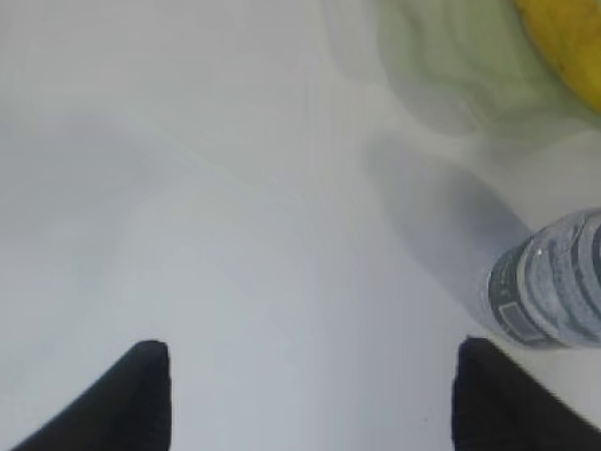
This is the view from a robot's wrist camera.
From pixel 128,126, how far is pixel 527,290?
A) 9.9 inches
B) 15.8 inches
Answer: A
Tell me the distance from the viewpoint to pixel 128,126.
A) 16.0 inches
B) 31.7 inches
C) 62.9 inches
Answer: A
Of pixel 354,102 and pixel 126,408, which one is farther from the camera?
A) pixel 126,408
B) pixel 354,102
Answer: B
